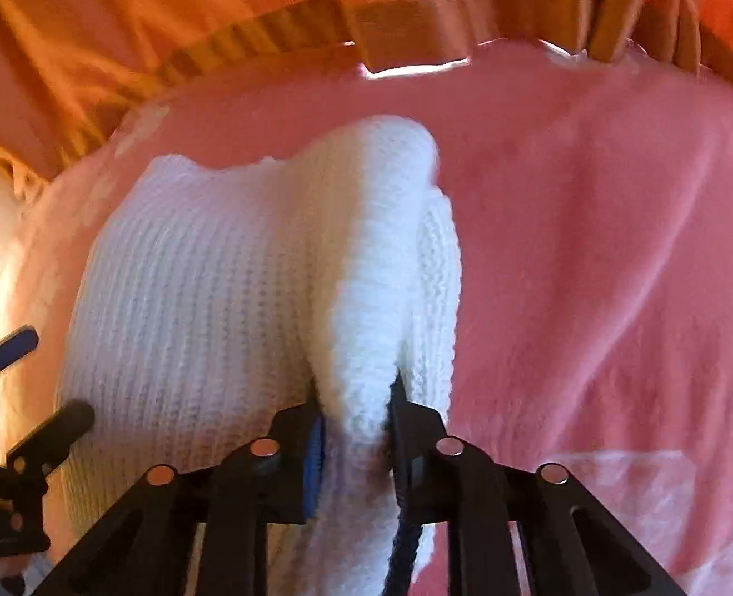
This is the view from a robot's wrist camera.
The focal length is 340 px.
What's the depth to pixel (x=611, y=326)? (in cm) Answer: 14.7 cm
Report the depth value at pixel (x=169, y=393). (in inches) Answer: 4.9 in
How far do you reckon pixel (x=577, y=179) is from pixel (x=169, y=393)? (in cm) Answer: 25.4 cm
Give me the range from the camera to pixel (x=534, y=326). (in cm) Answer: 15.9 cm
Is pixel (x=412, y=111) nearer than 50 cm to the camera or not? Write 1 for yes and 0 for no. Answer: 1
